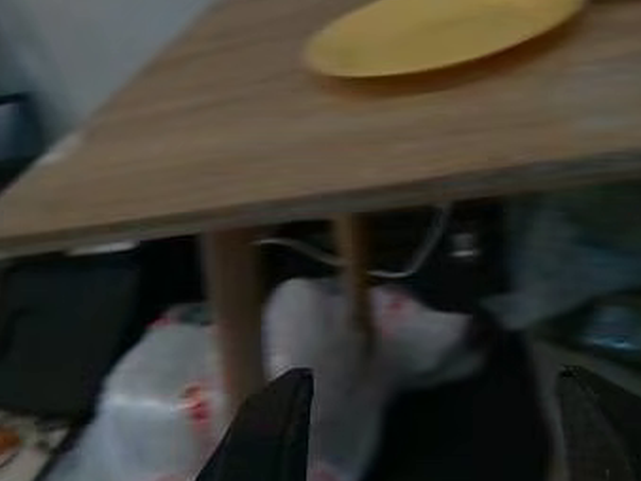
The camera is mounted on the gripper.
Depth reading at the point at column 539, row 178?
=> 15.8 in.
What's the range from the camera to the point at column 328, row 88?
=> 22.1 in.
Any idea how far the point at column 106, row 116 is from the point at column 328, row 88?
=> 8.2 in.
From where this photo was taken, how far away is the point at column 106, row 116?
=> 25.8 in.
